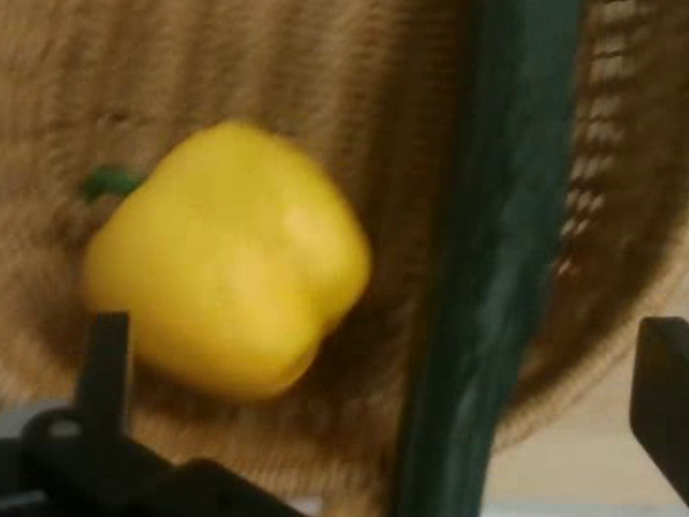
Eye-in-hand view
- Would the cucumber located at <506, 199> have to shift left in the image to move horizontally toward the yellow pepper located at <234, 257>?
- Yes.
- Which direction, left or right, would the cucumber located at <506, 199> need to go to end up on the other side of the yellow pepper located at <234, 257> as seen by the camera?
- Left.
